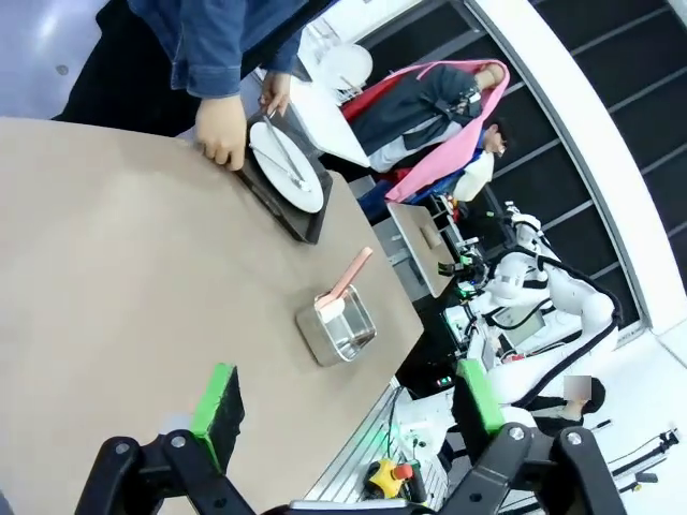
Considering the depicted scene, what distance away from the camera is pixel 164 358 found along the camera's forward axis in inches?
16.05

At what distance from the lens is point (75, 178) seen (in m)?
0.40

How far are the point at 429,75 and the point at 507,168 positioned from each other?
289.2 cm

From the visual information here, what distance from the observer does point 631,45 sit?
10.754 ft

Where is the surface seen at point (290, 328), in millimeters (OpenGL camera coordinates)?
(-88, -109, -644)

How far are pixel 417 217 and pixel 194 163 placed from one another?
211.2 cm

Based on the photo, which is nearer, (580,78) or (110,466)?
(110,466)

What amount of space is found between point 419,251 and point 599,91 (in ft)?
11.49

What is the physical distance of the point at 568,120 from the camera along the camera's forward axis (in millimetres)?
3789

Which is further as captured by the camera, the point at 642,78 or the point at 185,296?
the point at 642,78

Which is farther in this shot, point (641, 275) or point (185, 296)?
point (641, 275)

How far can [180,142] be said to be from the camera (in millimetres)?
614

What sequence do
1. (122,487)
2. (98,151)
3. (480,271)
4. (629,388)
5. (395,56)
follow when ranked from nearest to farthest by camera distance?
(122,487)
(98,151)
(480,271)
(629,388)
(395,56)

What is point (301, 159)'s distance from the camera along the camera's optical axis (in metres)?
0.97

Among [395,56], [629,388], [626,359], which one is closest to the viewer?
[629,388]

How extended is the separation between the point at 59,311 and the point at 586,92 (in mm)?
5021

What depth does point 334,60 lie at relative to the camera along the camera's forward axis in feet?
5.51

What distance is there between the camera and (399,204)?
2373 millimetres

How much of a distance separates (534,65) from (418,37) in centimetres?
156.4

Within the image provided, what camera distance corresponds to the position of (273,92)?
2.974 feet

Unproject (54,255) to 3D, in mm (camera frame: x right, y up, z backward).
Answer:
(-307, 8, -335)

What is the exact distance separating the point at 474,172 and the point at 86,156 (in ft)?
9.72

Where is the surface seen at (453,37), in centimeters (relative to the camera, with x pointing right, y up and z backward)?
(142.2, 290.8, -428.6)
